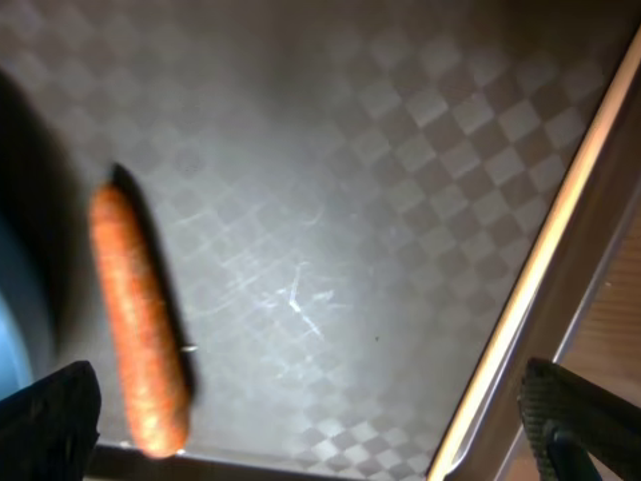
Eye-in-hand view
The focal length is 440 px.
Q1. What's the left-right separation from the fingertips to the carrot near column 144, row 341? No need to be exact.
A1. Left: 7 cm.

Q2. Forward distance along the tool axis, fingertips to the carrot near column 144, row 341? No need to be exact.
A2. 8 cm.

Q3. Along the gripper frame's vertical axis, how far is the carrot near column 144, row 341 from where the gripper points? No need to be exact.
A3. Down: 5 cm.

